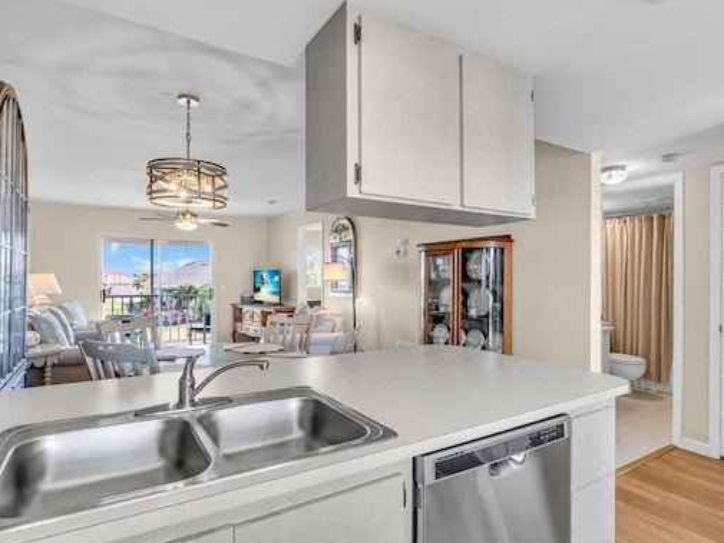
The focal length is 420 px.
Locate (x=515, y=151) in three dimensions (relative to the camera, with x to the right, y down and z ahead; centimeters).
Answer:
(67, -53, 185)

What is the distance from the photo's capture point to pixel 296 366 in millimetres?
1913

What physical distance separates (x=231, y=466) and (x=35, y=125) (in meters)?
3.40

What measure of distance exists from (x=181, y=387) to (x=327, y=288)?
209 inches

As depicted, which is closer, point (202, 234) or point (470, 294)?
point (470, 294)

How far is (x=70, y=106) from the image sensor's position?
2777mm

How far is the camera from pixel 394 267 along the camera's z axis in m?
5.04

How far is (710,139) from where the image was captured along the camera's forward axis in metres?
2.62

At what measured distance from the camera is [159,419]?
116 cm

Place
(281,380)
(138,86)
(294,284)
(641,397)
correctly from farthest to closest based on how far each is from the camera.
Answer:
(294,284)
(641,397)
(138,86)
(281,380)

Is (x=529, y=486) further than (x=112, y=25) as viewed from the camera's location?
No

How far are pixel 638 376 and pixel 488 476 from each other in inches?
168

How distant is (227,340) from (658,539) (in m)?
7.22

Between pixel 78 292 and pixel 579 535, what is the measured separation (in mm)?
7630

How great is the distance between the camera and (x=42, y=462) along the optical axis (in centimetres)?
104

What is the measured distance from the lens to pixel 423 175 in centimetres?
156

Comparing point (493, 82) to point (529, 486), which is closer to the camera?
point (529, 486)

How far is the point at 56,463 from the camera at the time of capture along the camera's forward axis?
1050mm

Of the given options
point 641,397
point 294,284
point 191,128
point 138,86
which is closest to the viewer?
point 138,86

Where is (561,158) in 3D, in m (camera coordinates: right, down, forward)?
(1.44, -0.82, 3.03)

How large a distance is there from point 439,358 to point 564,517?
86 cm

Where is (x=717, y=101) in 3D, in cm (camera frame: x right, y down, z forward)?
(173, -83, 205)

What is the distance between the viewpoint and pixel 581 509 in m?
1.45
